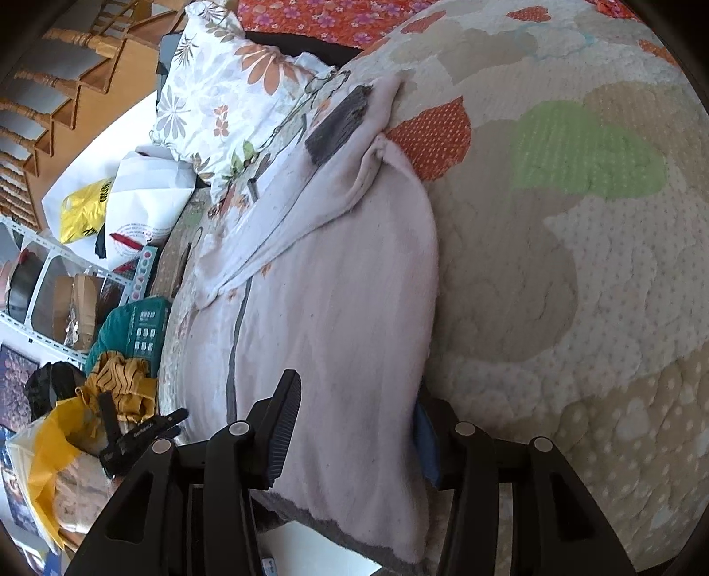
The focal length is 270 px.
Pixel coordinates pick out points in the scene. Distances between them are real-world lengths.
Between the point at 265,375 and the point at 385,180, the distance is 0.168 m.
The real-world distance between the point at 519,349 and the point at 516,138 is approximately 0.119 m.
Seen from the camera, the point at 175,415 lies at a depth of 0.327 m.
